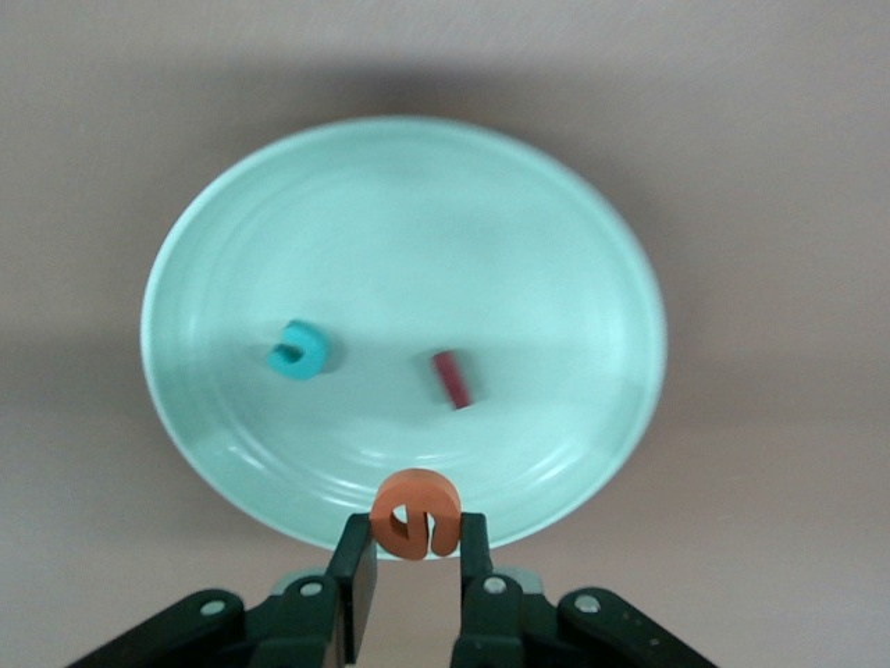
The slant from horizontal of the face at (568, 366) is 12°.
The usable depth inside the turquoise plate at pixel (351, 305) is 0.020 m.
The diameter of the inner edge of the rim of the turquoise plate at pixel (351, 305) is 0.187 m.
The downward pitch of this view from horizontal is 62°.
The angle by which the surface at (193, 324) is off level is 30°.
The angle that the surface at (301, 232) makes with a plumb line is 80°.
